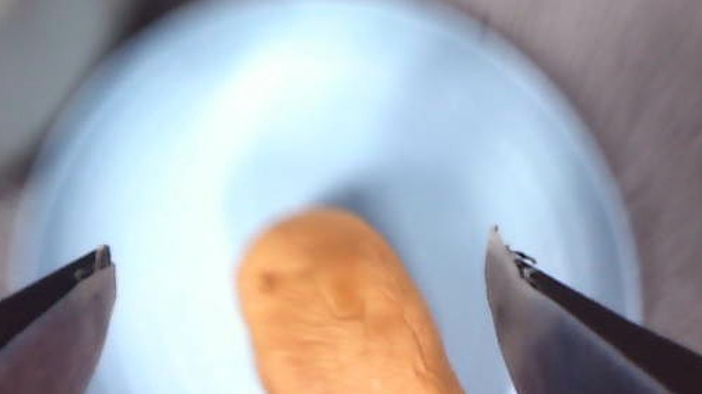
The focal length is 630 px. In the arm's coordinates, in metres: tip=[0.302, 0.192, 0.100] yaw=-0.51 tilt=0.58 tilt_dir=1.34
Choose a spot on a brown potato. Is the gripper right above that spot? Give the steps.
Brown potato: pixel (350, 352)
Going straight down, the gripper lands at: (326, 263)
Offset right in the picture ~ 0.006 m
Offset up in the picture ~ -0.023 m
Picture right, in the arm's axes = (cos(yaw), sin(yaw)) = (cos(-0.51), sin(-0.51)) = (0.873, -0.488)
Picture up, in the arm's axes = (-sin(yaw), cos(yaw)) = (0.488, 0.873)
Move = offset right * picture right + offset up * picture up = 0.006 * (0.873, -0.488) + (-0.023) * (0.488, 0.873) = (-0.006, -0.023) m
New position = tip + move = (0.302, 0.192) + (-0.006, -0.023) = (0.296, 0.169) m
Length of the move = sqrt((-0.006)**2 + (-0.023)**2) = 0.024 m
Lined up (within 0.02 m)? 0.024 >= 0.02, so no
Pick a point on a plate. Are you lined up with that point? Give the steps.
Plate: pixel (284, 95)
Going straight down, the gripper lands at: (326, 263)
Offset right in the picture ~ -0.022 m
Offset up in the picture ~ 0.060 m
Picture right, in the arm's axes = (cos(yaw), sin(yaw)) = (cos(-0.51), sin(-0.51)) = (0.873, -0.488)
Picture up, in the arm's axes = (-sin(yaw), cos(yaw)) = (0.488, 0.873)
Move = offset right * picture right + offset up * picture up = -0.022 * (0.873, -0.488) + 0.060 * (0.488, 0.873) = (0.010, 0.063) m
New position = tip + move = (0.302, 0.192) + (0.010, 0.063) = (0.312, 0.255) m
Length of the move = sqrt(0.010**2 + 0.063**2) = 0.064 m
Lined up (within 0.02 m)? 0.064 >= 0.02, so no
